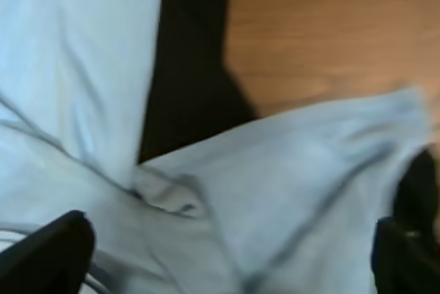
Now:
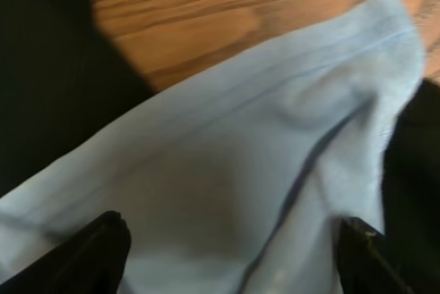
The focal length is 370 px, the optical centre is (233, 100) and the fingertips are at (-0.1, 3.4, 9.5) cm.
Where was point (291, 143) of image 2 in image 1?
[335, 166]
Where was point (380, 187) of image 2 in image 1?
[393, 203]
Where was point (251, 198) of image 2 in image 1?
[308, 191]
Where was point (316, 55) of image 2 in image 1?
[361, 116]
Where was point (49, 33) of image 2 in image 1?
[202, 66]
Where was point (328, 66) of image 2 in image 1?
[366, 124]
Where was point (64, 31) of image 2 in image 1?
[211, 66]
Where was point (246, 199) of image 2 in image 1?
[306, 191]
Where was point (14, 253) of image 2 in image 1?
[156, 192]
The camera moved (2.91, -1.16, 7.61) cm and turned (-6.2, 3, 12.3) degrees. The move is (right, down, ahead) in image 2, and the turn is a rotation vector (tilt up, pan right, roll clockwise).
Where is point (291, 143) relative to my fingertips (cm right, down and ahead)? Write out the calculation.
Match in image 1: (335, 166)
Lens distortion: small
Without the rotation = (335, 166) rotated by (6.2, -3, -12.3) degrees = (321, 104)
Disparity in y = 104 - 143 = -39 px
Pixels from centre = 104 - 100 = 4 px
Depth = (focal length × move down - pixels from centre × move ahead) / disparity = (370 × (-1.16) - 4 × 7.61) / (-39) = (-429.2 - 30.44) / (-39) = -459.64 / (-39) = 11.8 cm
Right of the camera = (x - centre x) × depth / focal length = (291 - 233) × 11.8 / 370 = 1.8 cm
Down from the camera = (y - centre y) × depth / focal length = (143 - 100) × 11.8 / 370 = 1.4 cm
From the fingertips = (right, down, depth) - fingertips = (1.8, 1.4, 11.8) - (-0.1, 3.4, 9.5) = (1.9, -2.0, 2.3) cm
Would closing now pinch that exact spot? no
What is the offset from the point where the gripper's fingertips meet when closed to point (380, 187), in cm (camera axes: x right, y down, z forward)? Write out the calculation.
Match in image 1: (393, 203)
Lens distortion: small
Without the rotation = (393, 203) rotated by (6.2, -3, -12.3) degrees = (381, 127)
Disparity in y = 127 - 187 = -60 px
Pixels from centre = 127 - 100 = 27 px
Depth = (focal length × move down - pixels from centre × move ahead) / disparity = (370 × (-1.16) - 27 × 7.61) / (-60) = (-429.2 - 205.47) / (-60) = -634.67 / (-60) = 10.6 cm
Right of the camera = (x - centre x) × depth / focal length = (380 - 233) × 10.6 / 370 = 4.2 cm
Down from the camera = (y - centre y) × depth / focal length = (187 - 100) × 10.6 / 370 = 2.5 cm
From the fingertips = (right, down, depth) - fingertips = (4.2, 2.5, 10.6) - (-0.1, 3.4, 9.5) = (4.3, -0.9, 1.1) cm
Would closing now pinch that exact spot? maybe
